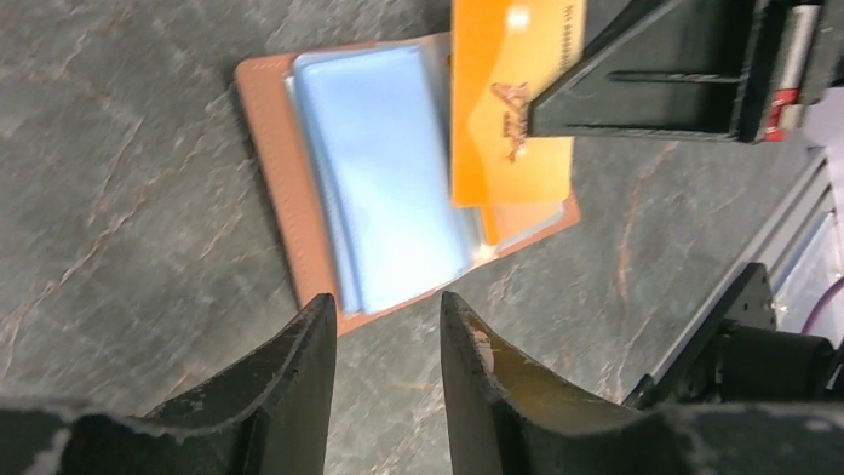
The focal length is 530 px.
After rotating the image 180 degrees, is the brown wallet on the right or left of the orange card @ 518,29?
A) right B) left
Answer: A) right
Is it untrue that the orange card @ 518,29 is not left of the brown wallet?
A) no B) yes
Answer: A) no
